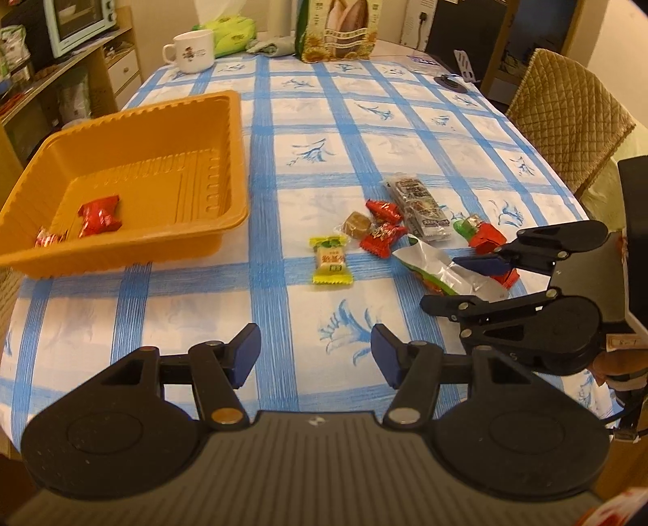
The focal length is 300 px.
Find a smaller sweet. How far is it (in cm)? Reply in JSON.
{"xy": [356, 227], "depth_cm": 26.6}
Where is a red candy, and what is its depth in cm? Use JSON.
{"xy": [376, 242], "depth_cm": 26.0}
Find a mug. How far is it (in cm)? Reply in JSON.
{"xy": [194, 46], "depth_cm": 45.2}
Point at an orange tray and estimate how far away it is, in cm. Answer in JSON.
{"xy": [172, 161], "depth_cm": 32.0}
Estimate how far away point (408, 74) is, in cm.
57.8
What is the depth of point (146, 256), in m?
0.223
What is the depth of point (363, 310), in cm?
23.3
